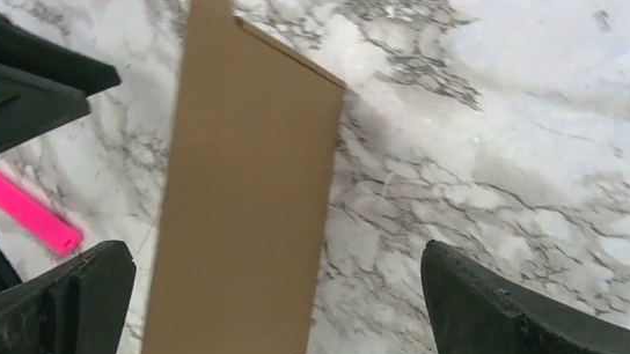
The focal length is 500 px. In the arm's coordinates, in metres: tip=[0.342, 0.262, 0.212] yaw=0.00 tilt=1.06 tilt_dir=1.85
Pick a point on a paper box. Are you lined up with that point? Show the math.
Paper box: pixel (259, 100)
Spot straight below the gripper: (422, 247)
Offset right in the image ≈ -0.058 m
Offset up in the image ≈ 0.078 m
Image right, in the arm's axes = (cos(yaw), sin(yaw)) = (cos(0.00), sin(0.00)) = (1.000, 0.000)
Image up, in the arm's axes = (-sin(yaw), cos(yaw)) = (0.000, 1.000)
Move = offset right × image right + offset up × image up = -0.058 × (1.000, 0.000) + 0.078 × (0.000, 1.000) = (-0.058, 0.078) m
Goal = tip + move = (0.342, 0.262) + (-0.058, 0.078) = (0.284, 0.340) m
Length of the move = √((-0.058)² + 0.078²) = 0.097 m
Lined up (within 0.02 m)? 0.097 ≥ 0.02, so no
